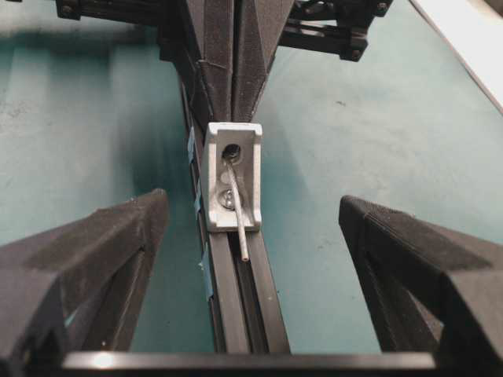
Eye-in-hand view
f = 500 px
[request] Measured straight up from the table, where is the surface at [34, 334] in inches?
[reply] 4.5 inches.
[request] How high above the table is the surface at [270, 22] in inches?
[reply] 3.4 inches.
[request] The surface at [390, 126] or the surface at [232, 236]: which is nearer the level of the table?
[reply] The surface at [390, 126].
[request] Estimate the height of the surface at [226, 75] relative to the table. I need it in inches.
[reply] 2.8 inches.
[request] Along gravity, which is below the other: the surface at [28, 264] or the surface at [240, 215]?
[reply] The surface at [240, 215].
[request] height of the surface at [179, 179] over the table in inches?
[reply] 0.0 inches.
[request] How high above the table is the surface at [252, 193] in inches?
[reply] 1.8 inches.
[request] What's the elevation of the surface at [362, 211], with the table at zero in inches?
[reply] 3.6 inches.
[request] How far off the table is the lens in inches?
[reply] 6.8 inches.
